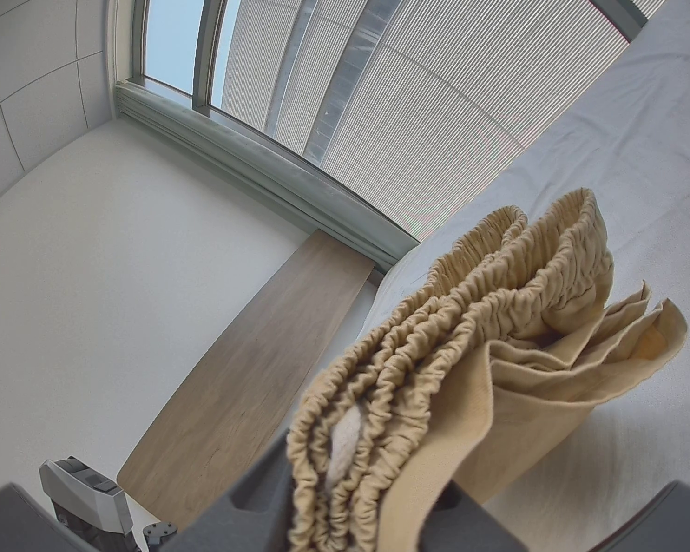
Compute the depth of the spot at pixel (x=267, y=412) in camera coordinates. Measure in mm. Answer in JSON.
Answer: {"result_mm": 783}
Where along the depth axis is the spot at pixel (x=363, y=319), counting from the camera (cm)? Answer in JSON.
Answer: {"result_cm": 119.9}
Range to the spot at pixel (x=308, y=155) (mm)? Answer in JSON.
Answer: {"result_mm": 1269}
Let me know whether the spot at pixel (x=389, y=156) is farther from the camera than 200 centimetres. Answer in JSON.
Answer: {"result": false}
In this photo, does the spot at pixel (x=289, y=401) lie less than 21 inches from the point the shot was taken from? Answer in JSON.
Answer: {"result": false}
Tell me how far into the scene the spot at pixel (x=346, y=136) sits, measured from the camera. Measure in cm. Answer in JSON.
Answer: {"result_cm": 110.6}
